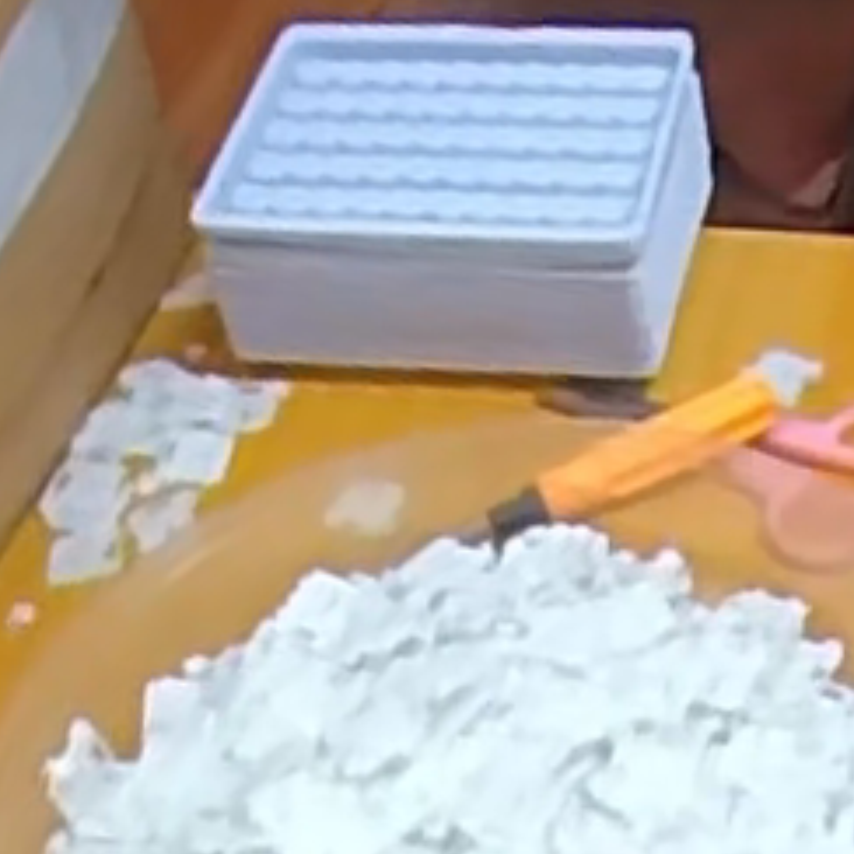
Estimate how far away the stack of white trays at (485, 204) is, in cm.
64.6
